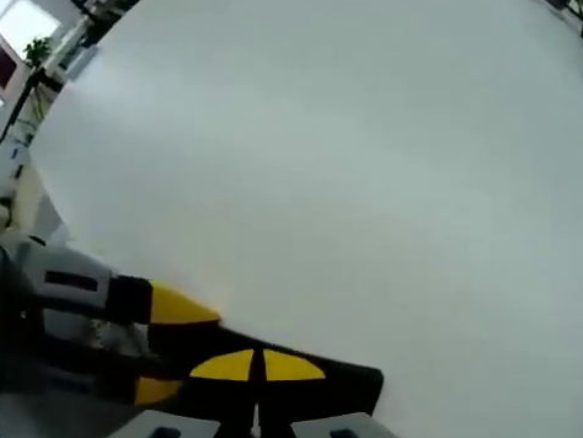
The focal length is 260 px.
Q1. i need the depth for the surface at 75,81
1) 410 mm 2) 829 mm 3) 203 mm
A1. 1

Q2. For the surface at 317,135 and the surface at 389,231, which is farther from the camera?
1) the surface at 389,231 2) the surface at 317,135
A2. 2

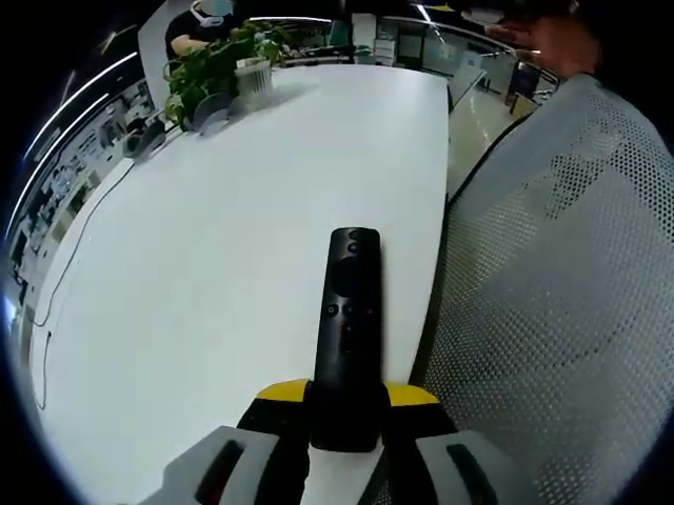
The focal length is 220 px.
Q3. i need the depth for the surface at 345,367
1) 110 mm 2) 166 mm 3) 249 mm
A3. 1

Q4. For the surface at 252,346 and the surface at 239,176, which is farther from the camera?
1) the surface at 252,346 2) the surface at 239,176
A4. 2

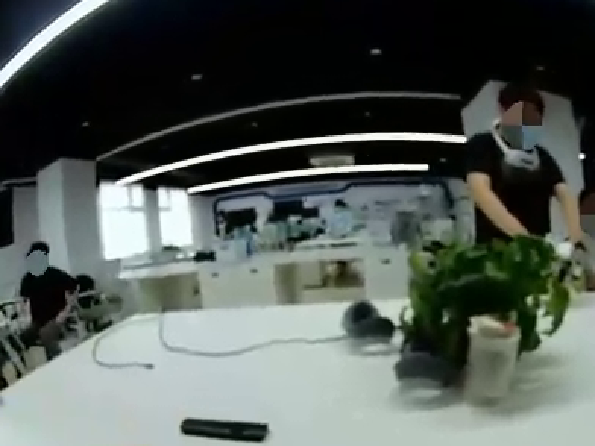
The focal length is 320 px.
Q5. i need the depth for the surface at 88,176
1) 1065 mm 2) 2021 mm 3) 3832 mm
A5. 3

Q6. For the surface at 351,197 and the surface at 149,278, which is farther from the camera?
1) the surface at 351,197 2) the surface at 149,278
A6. 1

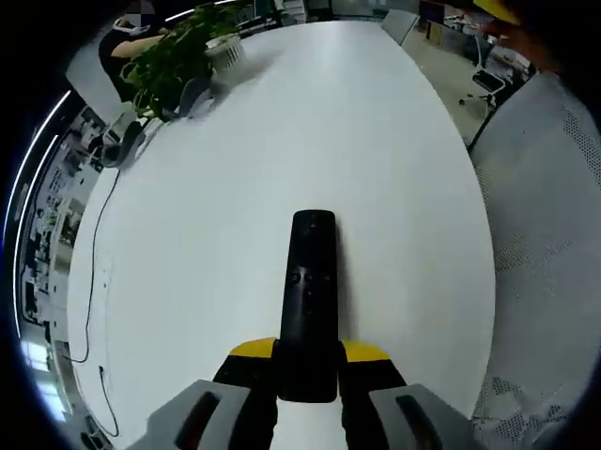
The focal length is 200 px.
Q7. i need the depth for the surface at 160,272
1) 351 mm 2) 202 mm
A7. 2

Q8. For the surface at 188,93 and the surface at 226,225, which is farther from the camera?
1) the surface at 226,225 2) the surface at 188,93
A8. 2

